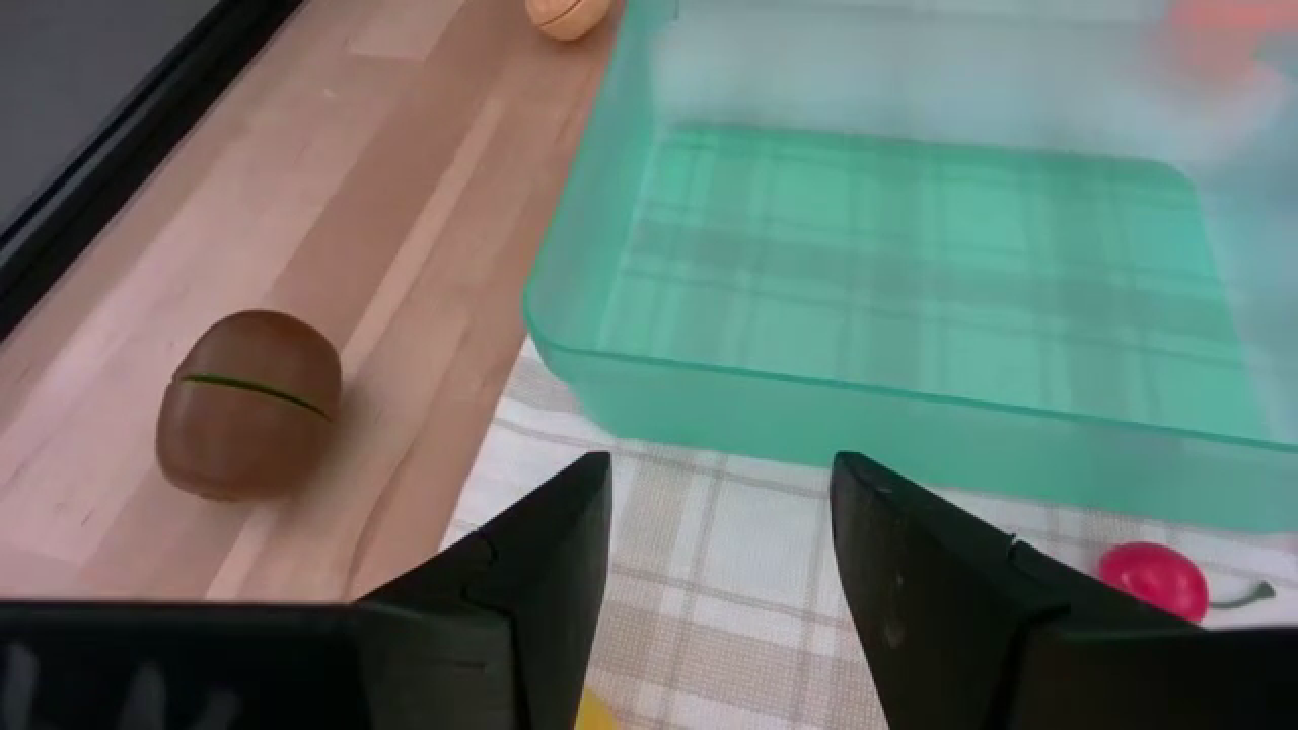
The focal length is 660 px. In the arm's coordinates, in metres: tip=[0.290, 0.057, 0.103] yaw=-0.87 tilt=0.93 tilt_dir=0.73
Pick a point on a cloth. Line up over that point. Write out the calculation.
Cloth: pixel (727, 647)
Where the gripper would land: (701, 630)
Gap right in the picture ≈ 0.008 m
Gap up in the picture ≈ -0.005 m
Picture right, in the arm's axes = (cos(yaw), sin(yaw)) = (cos(-0.87), sin(-0.87)) = (0.645, -0.764)
Picture up, in the arm's axes = (-sin(yaw), cos(yaw)) = (0.764, 0.645)
Move = gap right · picture right + gap up · picture up = 0.008 · (0.645, -0.764) + (-0.005) · (0.764, 0.645) = (0.001, -0.009) m
Target = tip + move = (0.290, 0.057) + (0.001, -0.009) = (0.291, 0.048) m
Distance to move = √(0.001² + (-0.009)²) = 0.009 m
Already lined up (within 0.02 m)? 0.009 < 0.02, so yes
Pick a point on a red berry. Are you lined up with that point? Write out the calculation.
Red berry: pixel (1146, 568)
Where the gripper would land: (701, 630)
Gap right in the picture ≈ 0.134 m
Gap up in the picture ≈ 0.014 m
Picture right, in the arm's axes = (cos(yaw), sin(yaw)) = (cos(-0.87), sin(-0.87)) = (0.645, -0.764)
Picture up, in the arm's axes = (-sin(yaw), cos(yaw)) = (0.764, 0.645)
Move = gap right · picture right + gap up · picture up = 0.134 · (0.645, -0.764) + 0.014 · (0.764, 0.645) = (0.097, -0.093) m
Target = tip + move = (0.290, 0.057) + (0.097, -0.093) = (0.387, -0.036) m
Distance to move = √(0.097² + (-0.093)²) = 0.134 m
Lined up (within 0.02 m)? 0.134 ≥ 0.02, so no
